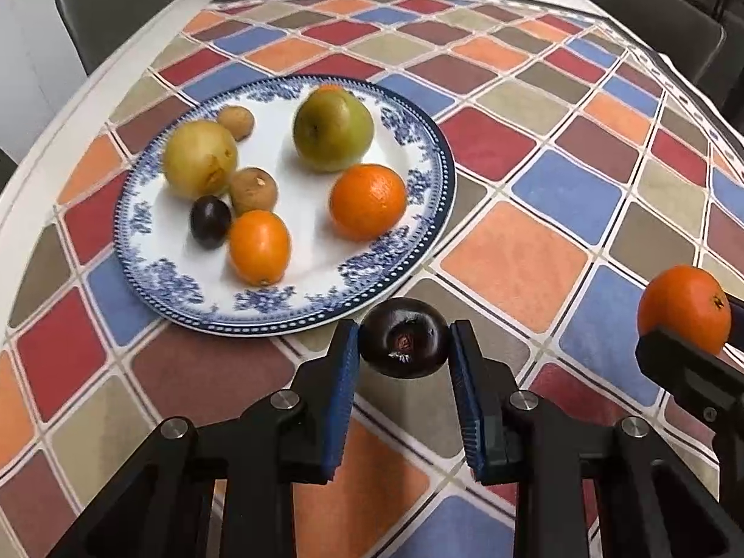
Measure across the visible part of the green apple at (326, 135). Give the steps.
Real size ≈ 4.8 cm
Edges: (302, 160), (360, 102)
Size in pixels = sqrt((360 - 302)^2 + (160 - 102)^2) = 82 px
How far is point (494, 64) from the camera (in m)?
0.346
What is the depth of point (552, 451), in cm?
6.2
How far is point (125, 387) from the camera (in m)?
0.136
